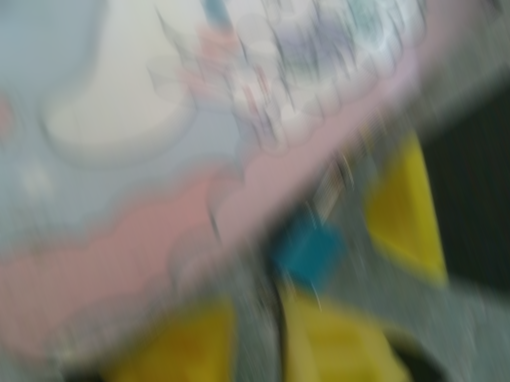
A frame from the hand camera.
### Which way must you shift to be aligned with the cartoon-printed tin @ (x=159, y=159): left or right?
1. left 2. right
1.

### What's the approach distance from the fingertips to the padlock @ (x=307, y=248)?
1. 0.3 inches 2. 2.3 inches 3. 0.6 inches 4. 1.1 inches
4.

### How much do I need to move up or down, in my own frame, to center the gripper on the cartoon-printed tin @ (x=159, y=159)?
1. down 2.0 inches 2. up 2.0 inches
2.

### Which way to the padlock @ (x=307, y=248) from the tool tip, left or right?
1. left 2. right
2.

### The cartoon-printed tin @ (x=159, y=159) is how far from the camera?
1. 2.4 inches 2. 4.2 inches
1.

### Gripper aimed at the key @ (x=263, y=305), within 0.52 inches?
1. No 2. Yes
1.

